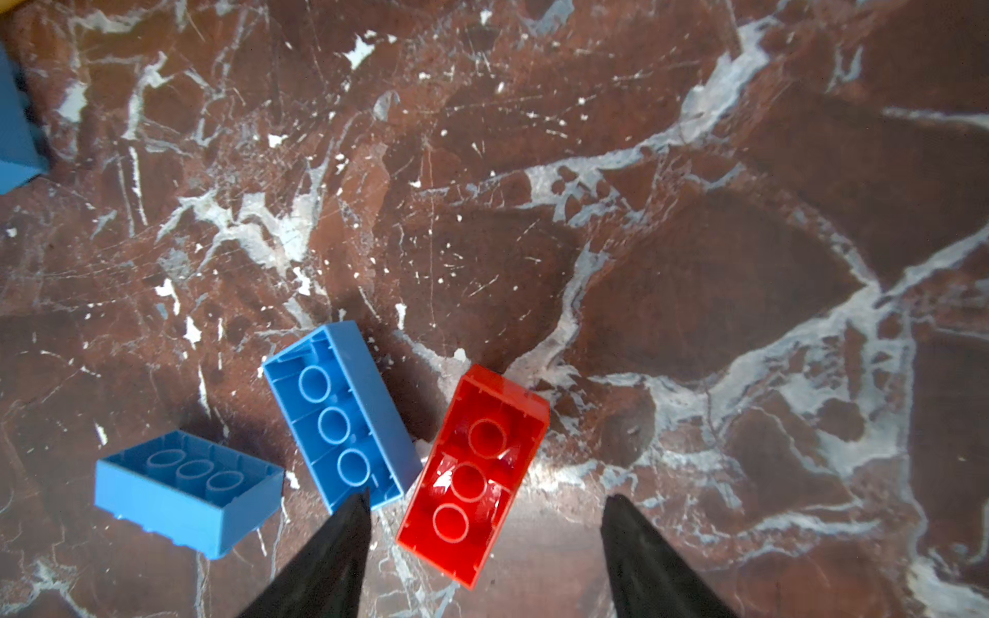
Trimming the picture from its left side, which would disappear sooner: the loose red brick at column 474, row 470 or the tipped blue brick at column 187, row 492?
the tipped blue brick
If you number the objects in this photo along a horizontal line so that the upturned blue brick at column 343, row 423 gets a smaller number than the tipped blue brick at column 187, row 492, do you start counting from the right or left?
right
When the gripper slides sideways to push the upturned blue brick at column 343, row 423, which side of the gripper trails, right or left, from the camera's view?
right
